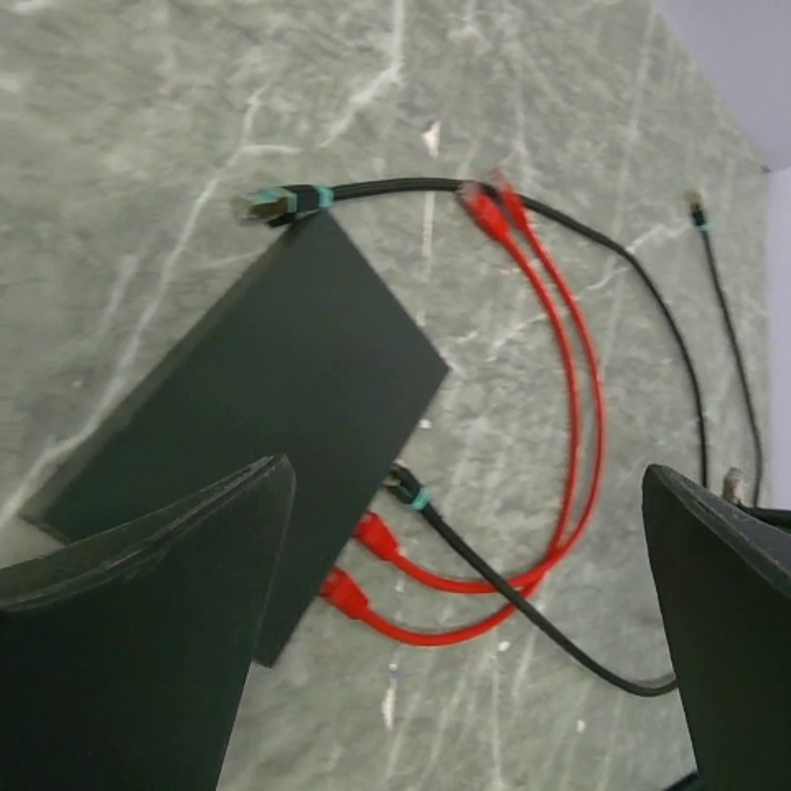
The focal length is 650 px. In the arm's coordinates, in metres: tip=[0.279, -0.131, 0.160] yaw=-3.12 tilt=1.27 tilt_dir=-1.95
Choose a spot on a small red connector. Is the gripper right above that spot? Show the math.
Small red connector: at (373, 534)
Spot straight below the gripper: (172, 493)
Error right in the image ≈ 0.086 m
Error up in the image ≈ -0.015 m
Image right, in the arm's axes = (cos(yaw), sin(yaw)) = (cos(-3.12), sin(-3.12)) = (-1.000, -0.022)
Image up, in the arm's axes = (-sin(yaw), cos(yaw)) = (0.022, -1.000)
Move = error right × image right + error up × image up = 0.086 × (-1.000, -0.022) + (-0.015) × (0.022, -1.000) = (-0.086, 0.013) m
New position = tip + move = (0.279, -0.131) + (-0.086, 0.013) = (0.193, -0.118) m
Distance to move = √((-0.086)² + 0.013²) = 0.087 m
Lined up (within 0.02 m)? 0.087 ≥ 0.02, so no
